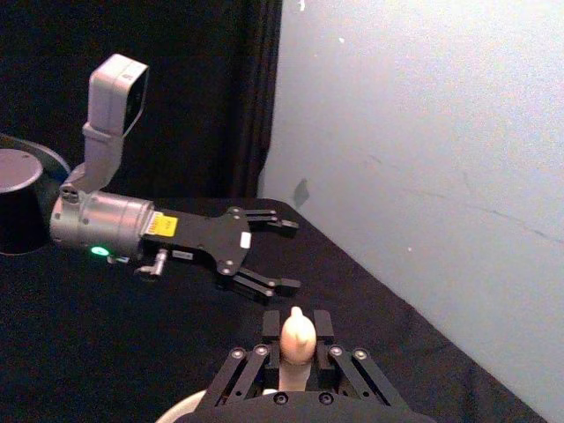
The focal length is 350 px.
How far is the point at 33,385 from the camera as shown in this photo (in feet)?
0.981

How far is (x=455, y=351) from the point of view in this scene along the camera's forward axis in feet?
1.407

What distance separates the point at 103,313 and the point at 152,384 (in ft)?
0.396

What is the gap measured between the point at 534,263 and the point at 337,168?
1.218 feet

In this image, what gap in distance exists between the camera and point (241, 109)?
2.957ft

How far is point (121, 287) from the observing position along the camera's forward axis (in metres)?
0.445

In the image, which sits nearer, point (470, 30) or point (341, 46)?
point (470, 30)

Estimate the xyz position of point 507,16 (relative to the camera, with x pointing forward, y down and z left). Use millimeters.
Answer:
(385, -219, -254)

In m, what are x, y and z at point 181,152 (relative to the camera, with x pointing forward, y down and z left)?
(0.894, -0.154, 0.255)

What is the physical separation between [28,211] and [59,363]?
0.485 ft

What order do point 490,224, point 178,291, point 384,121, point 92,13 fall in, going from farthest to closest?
point 92,13
point 384,121
point 178,291
point 490,224

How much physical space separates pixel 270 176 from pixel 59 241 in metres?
0.674

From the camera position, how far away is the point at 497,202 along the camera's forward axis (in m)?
0.400

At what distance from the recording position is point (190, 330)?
0.394 m

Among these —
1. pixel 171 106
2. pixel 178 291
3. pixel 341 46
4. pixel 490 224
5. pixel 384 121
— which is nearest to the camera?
pixel 490 224

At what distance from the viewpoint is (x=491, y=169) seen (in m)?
0.406

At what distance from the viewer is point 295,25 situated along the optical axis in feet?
2.615

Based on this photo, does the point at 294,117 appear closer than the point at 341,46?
No

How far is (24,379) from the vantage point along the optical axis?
0.994 ft

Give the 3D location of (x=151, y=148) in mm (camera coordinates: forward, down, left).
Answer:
(856, -156, 319)

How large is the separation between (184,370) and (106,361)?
76 mm

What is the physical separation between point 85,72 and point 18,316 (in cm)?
57.2
